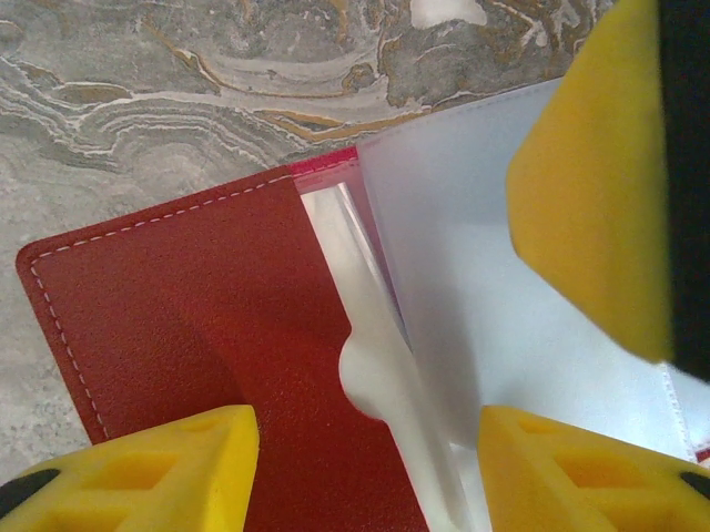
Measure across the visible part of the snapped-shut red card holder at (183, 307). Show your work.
True span ≈ 5.6 cm
Opposite edges: (91, 438), (343, 342)
Span in pixels = √((343 - 91)² + (438 - 342)²) = 270 px
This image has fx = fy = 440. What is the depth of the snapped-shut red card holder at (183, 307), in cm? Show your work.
Distance from the camera = focal length · true span / span in pixels = 440 · 5.6 / 270 = 9.1 cm
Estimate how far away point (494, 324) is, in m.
0.104
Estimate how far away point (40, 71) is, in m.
0.103
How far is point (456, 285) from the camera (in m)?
0.103
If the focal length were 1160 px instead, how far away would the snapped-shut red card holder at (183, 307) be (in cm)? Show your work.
Distance from the camera = focal length · true span / span in pixels = 1160 · 5.6 / 270 = 24.1 cm
